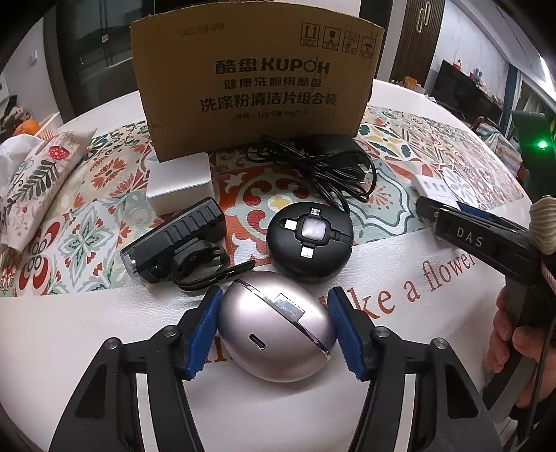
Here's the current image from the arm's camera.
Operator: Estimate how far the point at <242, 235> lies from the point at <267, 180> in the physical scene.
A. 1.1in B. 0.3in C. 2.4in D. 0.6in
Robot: C. 2.4in
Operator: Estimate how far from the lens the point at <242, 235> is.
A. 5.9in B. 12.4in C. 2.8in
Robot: A. 5.9in
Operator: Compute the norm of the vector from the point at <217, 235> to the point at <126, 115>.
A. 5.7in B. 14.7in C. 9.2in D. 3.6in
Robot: B. 14.7in
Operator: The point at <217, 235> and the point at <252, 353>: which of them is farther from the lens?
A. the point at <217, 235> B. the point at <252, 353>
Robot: A. the point at <217, 235>
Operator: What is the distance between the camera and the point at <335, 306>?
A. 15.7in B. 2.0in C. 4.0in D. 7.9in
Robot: C. 4.0in
